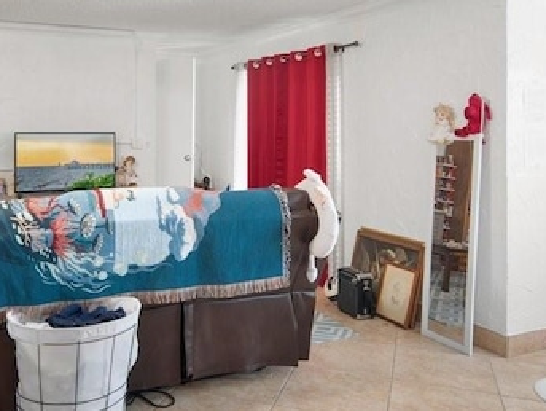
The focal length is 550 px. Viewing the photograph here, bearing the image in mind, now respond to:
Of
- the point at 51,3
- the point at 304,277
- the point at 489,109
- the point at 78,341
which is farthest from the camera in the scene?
the point at 51,3

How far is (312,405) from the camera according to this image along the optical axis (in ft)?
8.63

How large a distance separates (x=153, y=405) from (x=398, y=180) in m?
2.45

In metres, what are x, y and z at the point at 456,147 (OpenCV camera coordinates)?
(1.15, -0.37, 3.69)

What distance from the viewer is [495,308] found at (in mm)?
3521

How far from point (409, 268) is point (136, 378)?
221cm

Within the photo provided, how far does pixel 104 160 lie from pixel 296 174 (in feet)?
6.23

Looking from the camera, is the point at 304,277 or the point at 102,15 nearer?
the point at 304,277

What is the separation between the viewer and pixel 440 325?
12.1ft

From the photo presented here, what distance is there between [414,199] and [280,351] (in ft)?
5.56

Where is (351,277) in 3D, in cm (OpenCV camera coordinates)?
(55, 53, 410)

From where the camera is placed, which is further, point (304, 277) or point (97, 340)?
point (304, 277)

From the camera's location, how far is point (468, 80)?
3.62 metres

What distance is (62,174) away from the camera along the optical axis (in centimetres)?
508

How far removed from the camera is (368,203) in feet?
14.5

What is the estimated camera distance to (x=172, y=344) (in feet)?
8.48

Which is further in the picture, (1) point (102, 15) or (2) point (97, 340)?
(1) point (102, 15)

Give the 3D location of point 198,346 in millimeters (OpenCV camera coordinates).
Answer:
(-370, 688, 2651)

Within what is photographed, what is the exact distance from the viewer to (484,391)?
2.92 m

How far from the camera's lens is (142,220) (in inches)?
94.3

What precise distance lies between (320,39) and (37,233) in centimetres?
338

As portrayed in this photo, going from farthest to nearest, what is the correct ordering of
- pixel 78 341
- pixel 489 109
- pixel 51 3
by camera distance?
pixel 51 3, pixel 489 109, pixel 78 341

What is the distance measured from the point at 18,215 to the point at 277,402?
147cm
